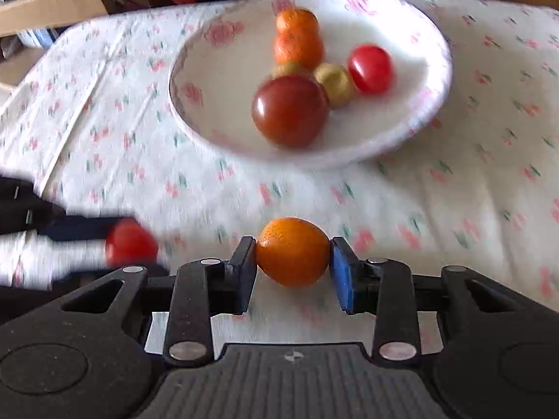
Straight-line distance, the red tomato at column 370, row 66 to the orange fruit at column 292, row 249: 12.6 cm.
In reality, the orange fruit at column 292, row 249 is 2.8 cm wide.
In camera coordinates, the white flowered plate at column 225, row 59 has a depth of 25.2 cm.
